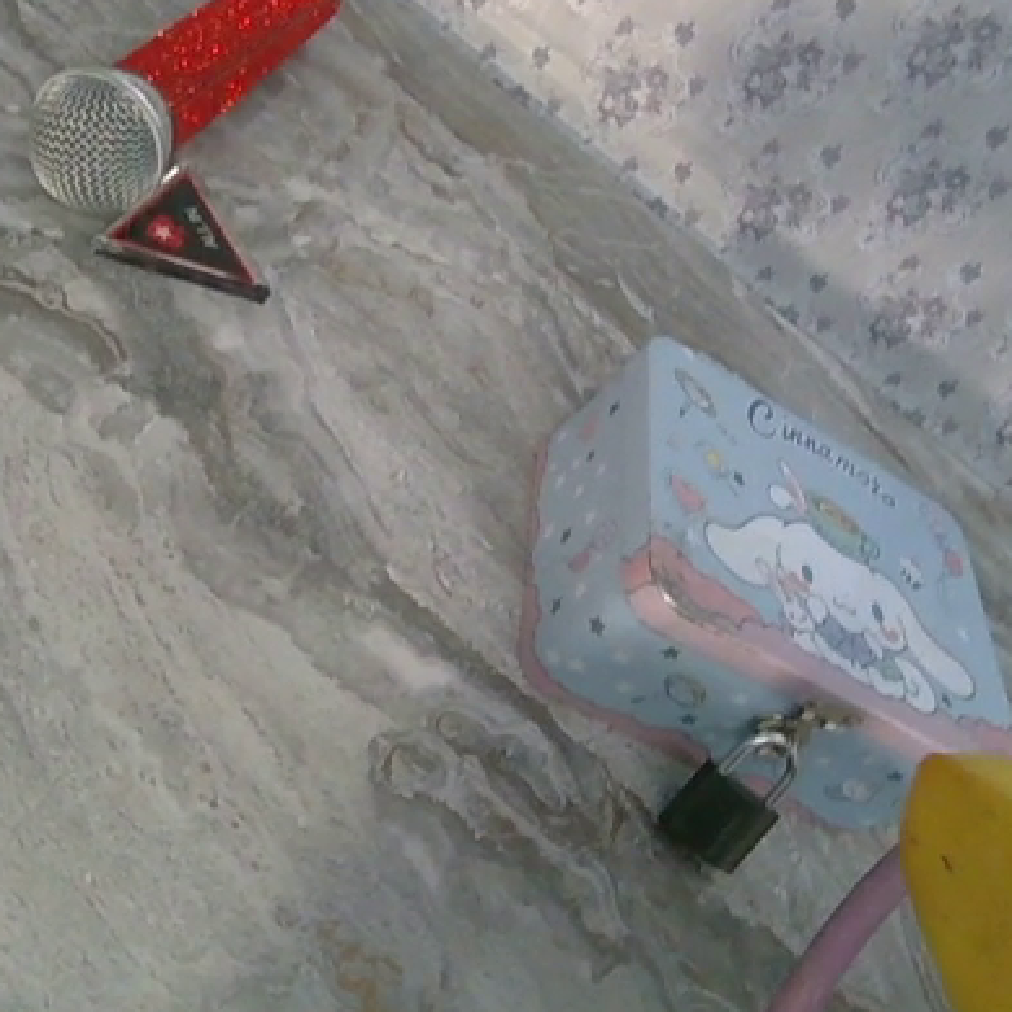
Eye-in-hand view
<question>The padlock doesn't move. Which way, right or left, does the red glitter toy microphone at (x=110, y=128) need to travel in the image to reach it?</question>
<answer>Right</answer>
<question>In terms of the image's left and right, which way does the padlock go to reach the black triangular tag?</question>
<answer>Left</answer>
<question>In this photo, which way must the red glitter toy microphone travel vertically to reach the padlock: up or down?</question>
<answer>Down</answer>
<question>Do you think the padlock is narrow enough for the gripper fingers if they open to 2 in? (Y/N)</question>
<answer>Y</answer>
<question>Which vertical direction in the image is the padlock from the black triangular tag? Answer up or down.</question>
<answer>Down</answer>
